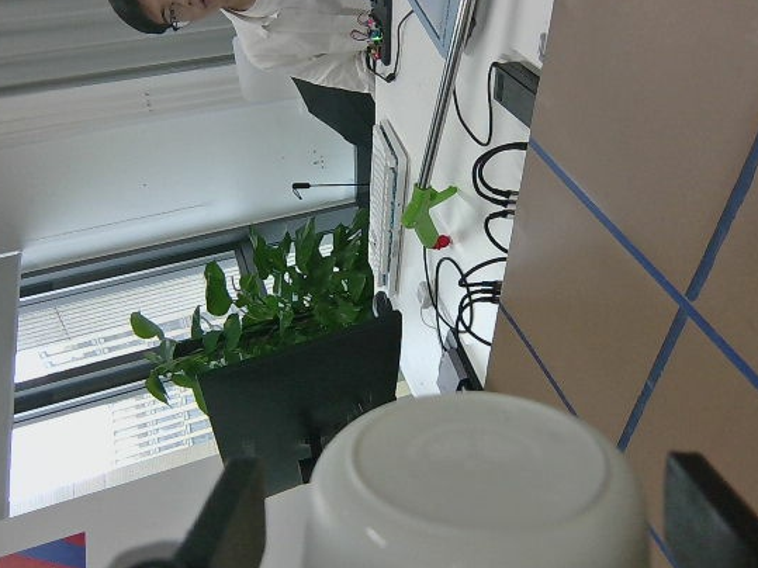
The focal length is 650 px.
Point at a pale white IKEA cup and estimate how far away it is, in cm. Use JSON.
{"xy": [469, 480], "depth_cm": 11.3}
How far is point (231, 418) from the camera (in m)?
1.017
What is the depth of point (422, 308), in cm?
132.1
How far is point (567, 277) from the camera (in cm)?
64.6
